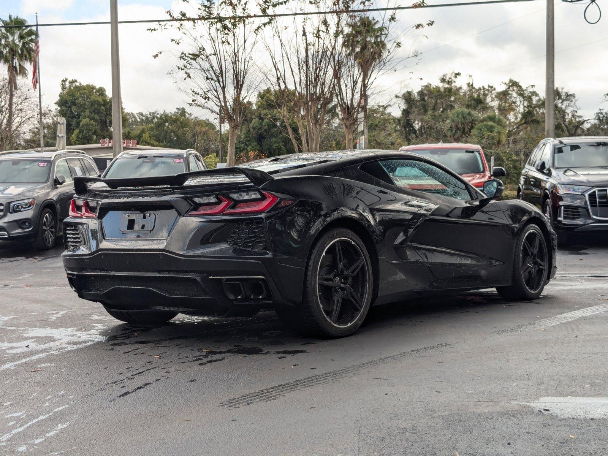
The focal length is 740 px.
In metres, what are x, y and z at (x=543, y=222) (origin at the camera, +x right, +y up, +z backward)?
(2.35, 0.05, -7.23)

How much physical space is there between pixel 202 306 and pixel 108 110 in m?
70.9

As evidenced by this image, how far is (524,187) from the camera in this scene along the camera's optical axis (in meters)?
14.3

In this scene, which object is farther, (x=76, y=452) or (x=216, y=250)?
(x=216, y=250)

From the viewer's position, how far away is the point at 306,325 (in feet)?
16.5

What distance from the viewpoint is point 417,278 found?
579 cm

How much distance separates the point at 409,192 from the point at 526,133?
50.2 m

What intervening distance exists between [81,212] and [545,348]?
11.2 feet

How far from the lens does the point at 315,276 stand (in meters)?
4.96

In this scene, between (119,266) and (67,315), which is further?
(67,315)

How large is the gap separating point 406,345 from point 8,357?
2724mm

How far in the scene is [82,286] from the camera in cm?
529

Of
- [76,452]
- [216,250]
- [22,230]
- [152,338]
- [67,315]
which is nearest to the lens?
[76,452]

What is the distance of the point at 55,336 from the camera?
18.6ft

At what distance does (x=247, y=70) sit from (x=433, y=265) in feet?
63.6

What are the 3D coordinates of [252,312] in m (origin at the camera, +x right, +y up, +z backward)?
(-0.34, -0.56, -4.89)

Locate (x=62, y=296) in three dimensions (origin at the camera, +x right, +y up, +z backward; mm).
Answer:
(-2581, -732, -7859)

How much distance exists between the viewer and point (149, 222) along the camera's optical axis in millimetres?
4945

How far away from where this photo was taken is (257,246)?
15.5ft

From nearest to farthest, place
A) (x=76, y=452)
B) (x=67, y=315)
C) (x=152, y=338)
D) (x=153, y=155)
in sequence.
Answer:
(x=76, y=452)
(x=152, y=338)
(x=67, y=315)
(x=153, y=155)

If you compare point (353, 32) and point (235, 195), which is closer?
point (235, 195)

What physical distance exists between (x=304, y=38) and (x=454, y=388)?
772 inches

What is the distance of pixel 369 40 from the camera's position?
22516 millimetres
